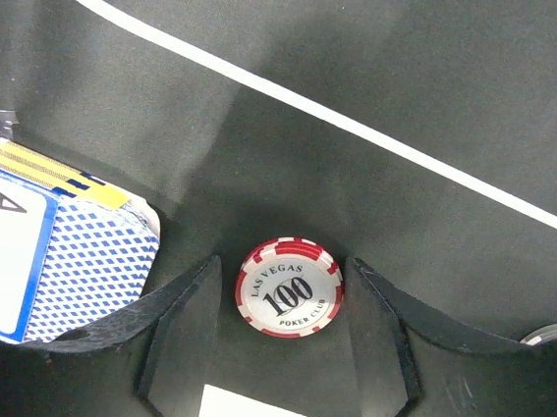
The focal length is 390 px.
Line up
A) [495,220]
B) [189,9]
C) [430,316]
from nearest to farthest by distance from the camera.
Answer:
[430,316] → [189,9] → [495,220]

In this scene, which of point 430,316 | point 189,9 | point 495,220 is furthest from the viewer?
point 495,220

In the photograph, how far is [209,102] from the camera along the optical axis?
128mm

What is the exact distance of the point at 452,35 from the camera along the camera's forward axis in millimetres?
118

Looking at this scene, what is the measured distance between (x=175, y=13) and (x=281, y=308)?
4.18 inches

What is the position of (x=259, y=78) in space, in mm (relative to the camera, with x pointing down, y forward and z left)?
(-42, 125, 6)

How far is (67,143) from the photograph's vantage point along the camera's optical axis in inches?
5.32

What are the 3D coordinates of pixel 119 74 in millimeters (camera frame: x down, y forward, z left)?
(-43, 126, 51)

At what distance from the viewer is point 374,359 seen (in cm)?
9.7

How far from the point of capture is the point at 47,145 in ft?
0.45

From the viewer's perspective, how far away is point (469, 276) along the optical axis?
149 mm

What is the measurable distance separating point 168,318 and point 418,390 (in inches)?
2.11

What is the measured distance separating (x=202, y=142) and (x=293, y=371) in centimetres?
10.7

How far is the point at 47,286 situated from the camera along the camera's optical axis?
0.440ft

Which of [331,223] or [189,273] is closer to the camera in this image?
[189,273]

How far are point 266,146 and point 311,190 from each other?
2.2 cm

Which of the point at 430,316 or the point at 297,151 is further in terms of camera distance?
the point at 297,151

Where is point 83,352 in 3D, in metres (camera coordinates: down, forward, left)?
(0.019, 0.050, 0.025)

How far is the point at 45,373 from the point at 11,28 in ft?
0.39

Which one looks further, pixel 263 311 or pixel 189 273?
pixel 263 311

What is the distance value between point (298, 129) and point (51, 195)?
0.08 metres

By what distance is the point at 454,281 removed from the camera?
0.15m

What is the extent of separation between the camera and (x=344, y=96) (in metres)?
0.13
